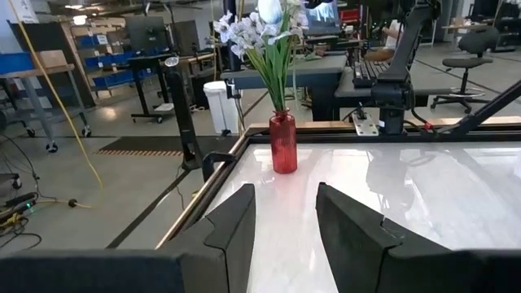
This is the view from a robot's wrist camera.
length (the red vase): 129 mm
